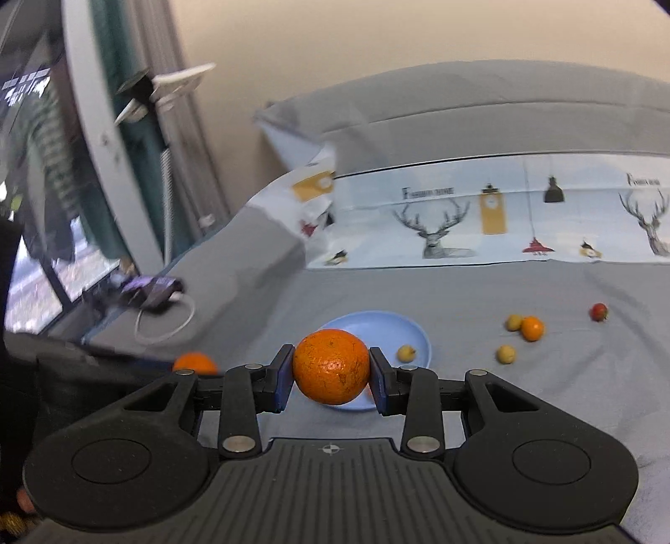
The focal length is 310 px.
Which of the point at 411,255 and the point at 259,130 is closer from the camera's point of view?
the point at 411,255

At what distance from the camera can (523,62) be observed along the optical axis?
1.667 feet

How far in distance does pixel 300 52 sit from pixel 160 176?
0.606 m

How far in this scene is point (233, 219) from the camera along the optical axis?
2.162 feet

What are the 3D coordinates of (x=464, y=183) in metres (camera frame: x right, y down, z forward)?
(0.315, -0.233, 0.681)

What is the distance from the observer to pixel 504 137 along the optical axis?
0.599 m

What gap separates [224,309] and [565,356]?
540 mm

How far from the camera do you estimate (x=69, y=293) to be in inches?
73.26

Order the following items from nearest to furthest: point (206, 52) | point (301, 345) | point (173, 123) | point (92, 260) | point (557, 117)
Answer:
point (301, 345)
point (557, 117)
point (173, 123)
point (206, 52)
point (92, 260)

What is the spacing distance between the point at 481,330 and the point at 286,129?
0.689 metres

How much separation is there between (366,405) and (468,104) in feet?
2.215

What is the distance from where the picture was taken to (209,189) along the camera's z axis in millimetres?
1078

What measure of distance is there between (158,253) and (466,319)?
112.3cm

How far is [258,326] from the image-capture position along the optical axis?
0.567 m

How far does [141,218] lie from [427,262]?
3.418ft

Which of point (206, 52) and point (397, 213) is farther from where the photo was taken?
point (206, 52)

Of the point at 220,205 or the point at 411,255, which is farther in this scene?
the point at 220,205

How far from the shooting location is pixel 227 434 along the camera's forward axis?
0.060 m

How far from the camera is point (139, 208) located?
101.1 cm

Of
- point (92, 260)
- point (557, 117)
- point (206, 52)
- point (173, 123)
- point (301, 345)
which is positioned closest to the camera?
point (301, 345)

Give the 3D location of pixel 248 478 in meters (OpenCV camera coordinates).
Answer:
(-0.015, 0.036, 0.047)

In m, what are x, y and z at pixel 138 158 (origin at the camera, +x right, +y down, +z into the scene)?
(-0.703, -0.439, 0.912)

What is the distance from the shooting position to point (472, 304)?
51.7 cm
